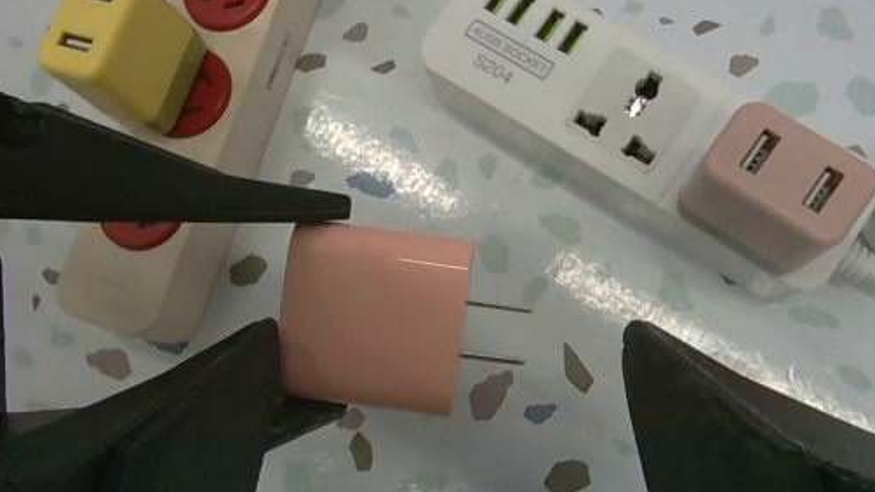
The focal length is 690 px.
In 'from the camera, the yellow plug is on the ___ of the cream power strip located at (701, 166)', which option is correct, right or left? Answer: left
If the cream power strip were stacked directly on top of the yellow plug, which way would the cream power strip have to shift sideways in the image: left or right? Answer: left
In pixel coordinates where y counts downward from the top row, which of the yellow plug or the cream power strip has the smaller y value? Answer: the yellow plug
